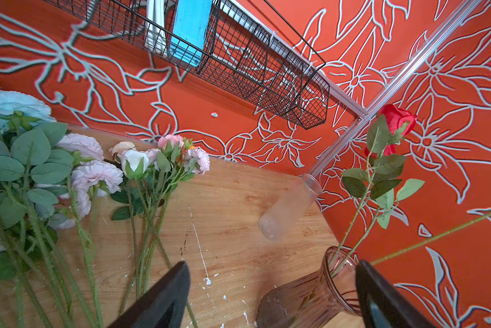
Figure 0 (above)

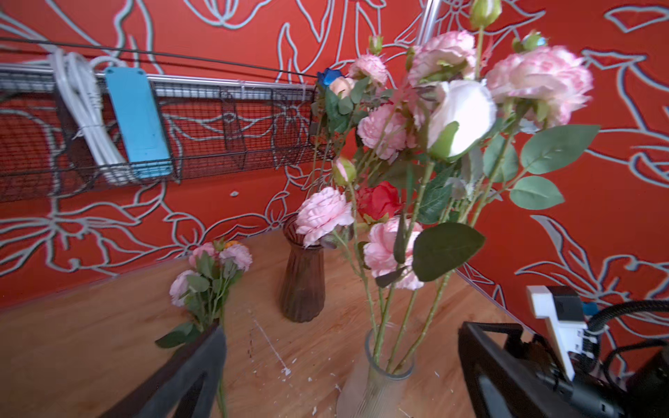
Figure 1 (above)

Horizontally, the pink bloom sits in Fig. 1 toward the right.
